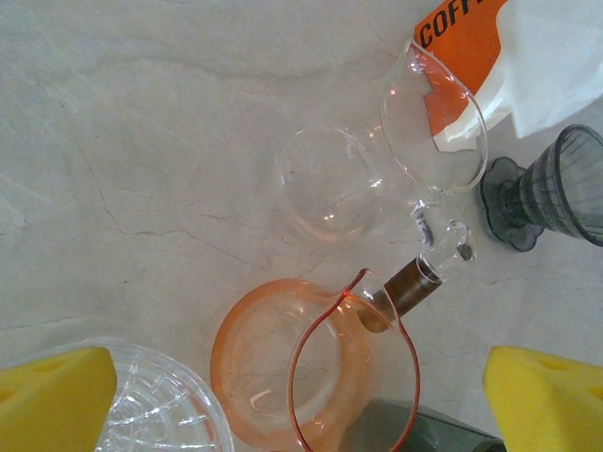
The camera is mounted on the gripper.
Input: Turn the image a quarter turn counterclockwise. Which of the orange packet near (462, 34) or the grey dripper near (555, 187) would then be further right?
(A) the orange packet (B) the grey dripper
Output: B
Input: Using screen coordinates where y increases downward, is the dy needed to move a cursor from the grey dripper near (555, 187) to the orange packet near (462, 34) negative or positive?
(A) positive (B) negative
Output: B
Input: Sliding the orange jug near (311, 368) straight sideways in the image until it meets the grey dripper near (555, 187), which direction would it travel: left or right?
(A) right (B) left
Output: A
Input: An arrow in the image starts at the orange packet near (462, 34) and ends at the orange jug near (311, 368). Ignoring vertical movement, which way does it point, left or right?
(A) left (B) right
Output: A
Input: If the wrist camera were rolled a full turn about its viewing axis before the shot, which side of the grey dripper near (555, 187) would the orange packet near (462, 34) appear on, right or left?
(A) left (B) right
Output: A
